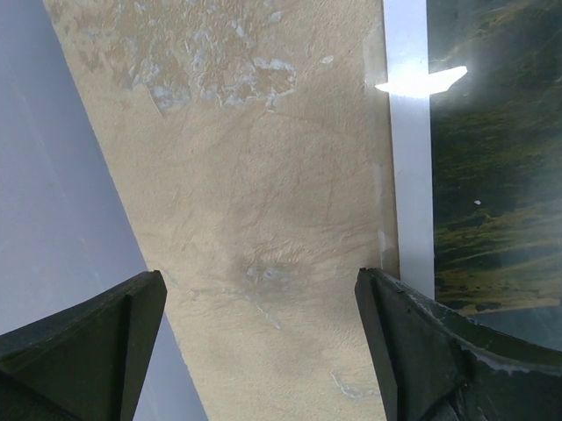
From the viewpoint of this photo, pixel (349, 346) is 169 millimetres away.
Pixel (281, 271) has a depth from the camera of 172 millimetres.
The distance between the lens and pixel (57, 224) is 223 millimetres.
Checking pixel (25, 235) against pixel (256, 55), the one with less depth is pixel (256, 55).
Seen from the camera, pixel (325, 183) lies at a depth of 147 millimetres.
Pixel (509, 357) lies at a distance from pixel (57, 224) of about 235 millimetres.
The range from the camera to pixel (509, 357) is 64 millimetres.
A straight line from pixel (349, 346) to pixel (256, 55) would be 129 millimetres long.
